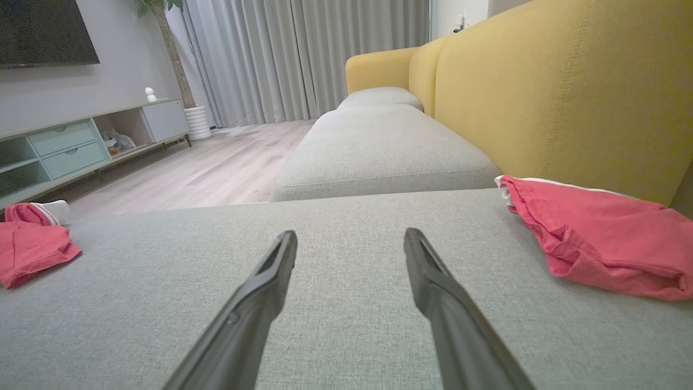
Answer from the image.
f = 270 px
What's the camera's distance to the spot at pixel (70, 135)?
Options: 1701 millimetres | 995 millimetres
1701 millimetres
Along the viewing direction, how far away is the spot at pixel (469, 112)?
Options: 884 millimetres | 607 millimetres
884 millimetres
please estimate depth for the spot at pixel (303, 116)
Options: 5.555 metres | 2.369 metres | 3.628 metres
3.628 metres
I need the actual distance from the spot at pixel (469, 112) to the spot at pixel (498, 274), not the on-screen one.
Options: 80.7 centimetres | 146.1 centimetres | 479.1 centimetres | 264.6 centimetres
80.7 centimetres
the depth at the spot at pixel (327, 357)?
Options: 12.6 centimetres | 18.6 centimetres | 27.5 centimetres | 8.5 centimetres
18.6 centimetres
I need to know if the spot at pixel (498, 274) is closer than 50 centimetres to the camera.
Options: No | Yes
Yes
